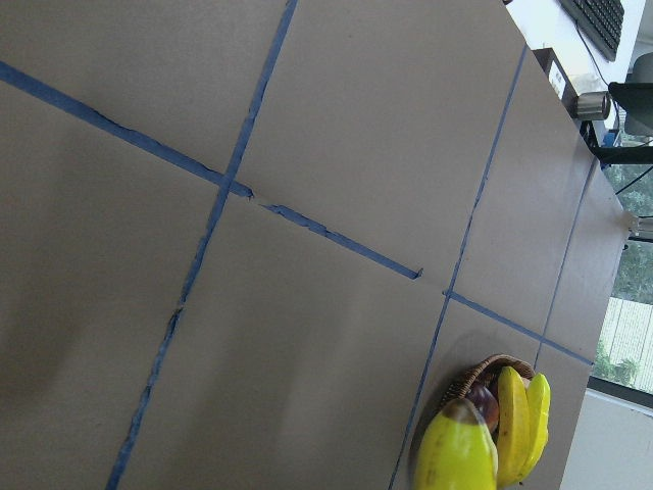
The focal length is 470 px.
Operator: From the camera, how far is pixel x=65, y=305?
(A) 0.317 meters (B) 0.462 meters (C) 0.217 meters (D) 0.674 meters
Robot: (A) 0.317 meters
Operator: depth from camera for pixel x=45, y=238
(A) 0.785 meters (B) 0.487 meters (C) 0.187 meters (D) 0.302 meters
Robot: (D) 0.302 meters
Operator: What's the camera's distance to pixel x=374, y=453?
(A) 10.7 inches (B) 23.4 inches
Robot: (B) 23.4 inches
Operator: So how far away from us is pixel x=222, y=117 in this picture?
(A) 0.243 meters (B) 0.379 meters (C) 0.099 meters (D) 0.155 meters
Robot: (B) 0.379 meters
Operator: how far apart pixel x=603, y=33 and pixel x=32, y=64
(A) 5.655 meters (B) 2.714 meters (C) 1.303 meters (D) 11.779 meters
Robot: (C) 1.303 meters
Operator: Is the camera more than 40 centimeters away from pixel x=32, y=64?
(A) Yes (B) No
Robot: (B) No
